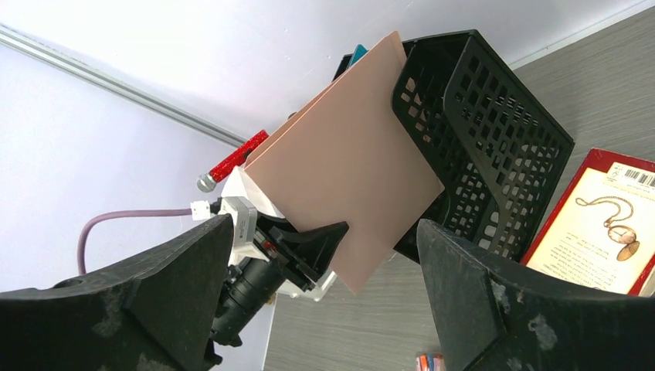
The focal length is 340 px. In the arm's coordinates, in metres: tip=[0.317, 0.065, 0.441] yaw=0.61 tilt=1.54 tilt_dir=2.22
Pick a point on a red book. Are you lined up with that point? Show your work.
Red book: at (592, 249)
Spot straight below the gripper: (619, 349)
Error right in the picture ≈ 0.028 m (as if seen from straight overhead; perspective puts the point's pixel left of the landing spot)
Error up in the picture ≈ 0.100 m
Picture right, in the arm's axes = (cos(yaw), sin(yaw)) = (cos(0.61), sin(0.61)) = (0.820, 0.573)
Picture up, in the arm's axes = (-sin(yaw), cos(yaw)) = (-0.573, 0.820)
Move = error right × picture right + error up × picture up = 0.028 × (0.820, 0.573) + 0.100 × (-0.573, 0.820) = (-0.034, 0.098) m
Goal = tip + move = (0.317, 0.065) + (-0.034, 0.098) = (0.283, 0.163) m
Length of the move = √((-0.034)² + 0.098²) = 0.104 m
Lined up (within 0.02 m)? 0.104 ≥ 0.02, so no
